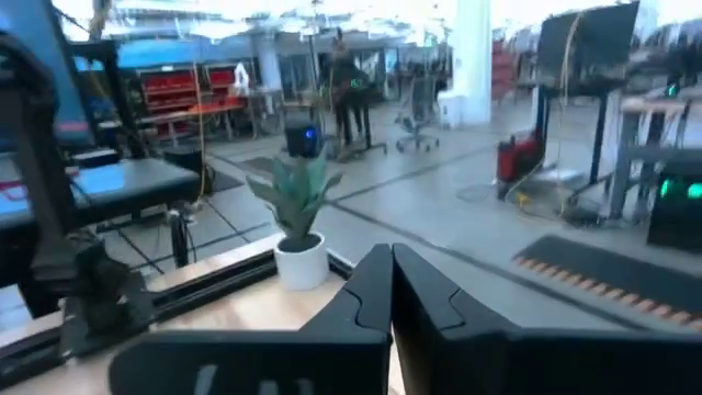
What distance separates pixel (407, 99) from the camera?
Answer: About 521.0 centimetres
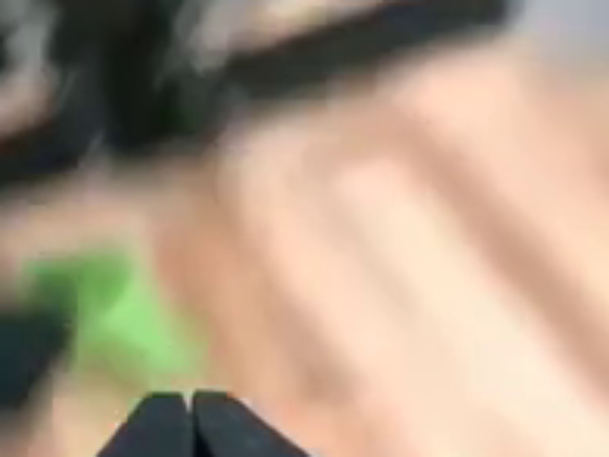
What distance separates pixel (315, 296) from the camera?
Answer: About 61.1 centimetres
